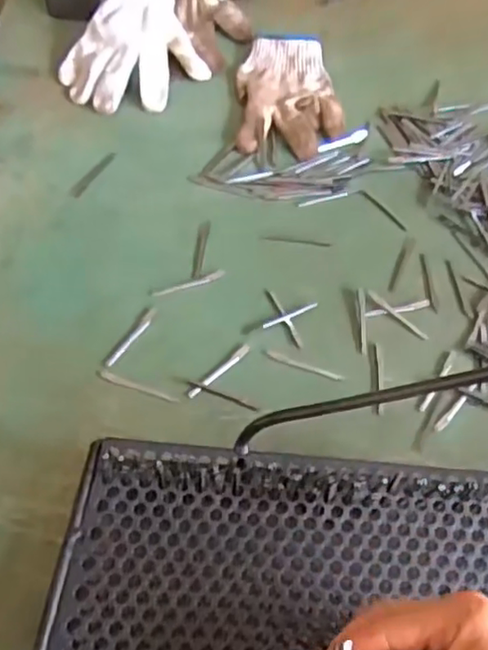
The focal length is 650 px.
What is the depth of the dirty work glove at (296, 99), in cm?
69.6
